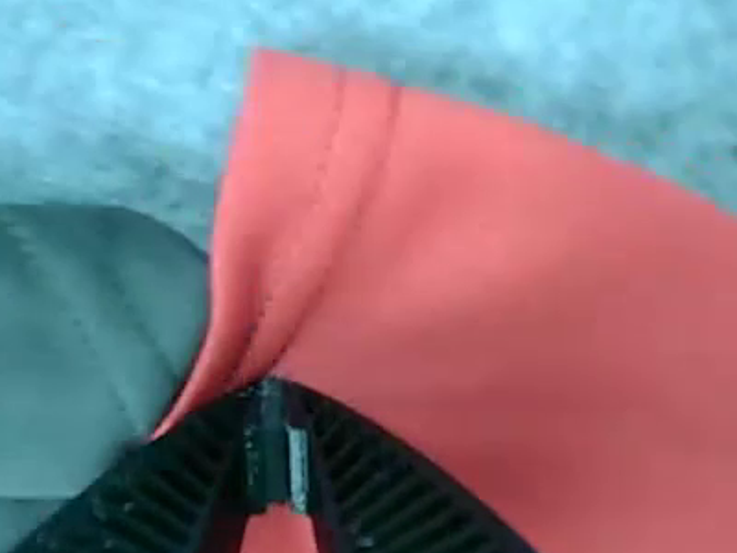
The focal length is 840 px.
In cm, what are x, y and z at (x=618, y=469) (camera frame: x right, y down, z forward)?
(3.7, 2.8, 12.8)

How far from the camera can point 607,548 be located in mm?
129

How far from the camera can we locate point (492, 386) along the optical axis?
0.12 metres

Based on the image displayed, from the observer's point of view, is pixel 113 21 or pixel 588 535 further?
pixel 588 535

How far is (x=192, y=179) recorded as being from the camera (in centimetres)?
11.4

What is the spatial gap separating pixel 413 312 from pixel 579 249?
2.4 cm

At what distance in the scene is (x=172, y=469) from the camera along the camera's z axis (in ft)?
0.33

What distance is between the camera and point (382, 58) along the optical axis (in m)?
0.11

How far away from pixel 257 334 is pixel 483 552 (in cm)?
4.3

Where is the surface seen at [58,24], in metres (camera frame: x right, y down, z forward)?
(-0.040, -0.033, 0.106)

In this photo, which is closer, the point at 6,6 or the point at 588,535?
the point at 6,6

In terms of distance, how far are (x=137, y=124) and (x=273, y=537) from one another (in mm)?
61

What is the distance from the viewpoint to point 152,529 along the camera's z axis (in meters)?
0.09

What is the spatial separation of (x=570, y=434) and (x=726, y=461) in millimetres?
24

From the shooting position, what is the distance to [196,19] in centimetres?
10.8

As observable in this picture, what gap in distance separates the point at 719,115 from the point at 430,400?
56 millimetres

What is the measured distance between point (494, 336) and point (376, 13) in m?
0.05

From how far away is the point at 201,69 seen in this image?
10.9cm

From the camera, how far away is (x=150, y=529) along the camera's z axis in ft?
0.30

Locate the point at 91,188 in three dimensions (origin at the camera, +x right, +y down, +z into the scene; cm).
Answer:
(-3.8, -1.2, 11.3)
